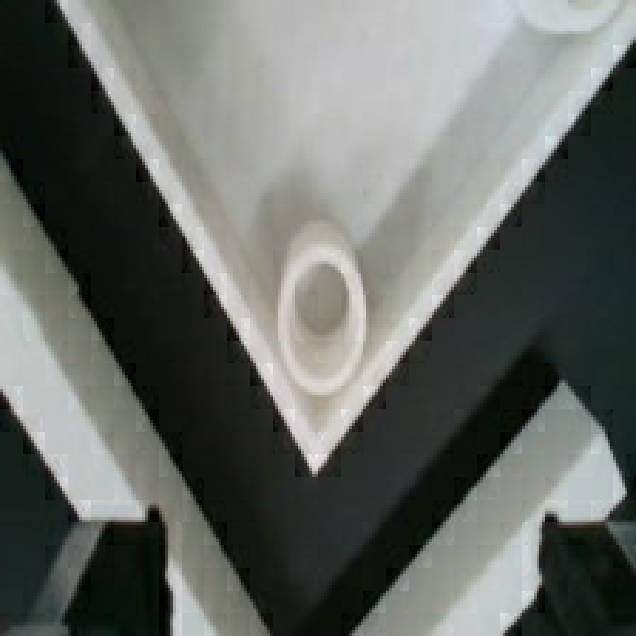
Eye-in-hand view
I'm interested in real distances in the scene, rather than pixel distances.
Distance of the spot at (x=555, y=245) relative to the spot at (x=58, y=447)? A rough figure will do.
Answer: ~21 centimeters.
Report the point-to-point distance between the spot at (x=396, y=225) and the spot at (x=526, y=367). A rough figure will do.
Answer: ~7 centimeters.
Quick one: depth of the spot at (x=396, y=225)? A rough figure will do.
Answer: ~19 centimeters.
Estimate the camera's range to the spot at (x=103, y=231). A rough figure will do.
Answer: ~19 centimeters.
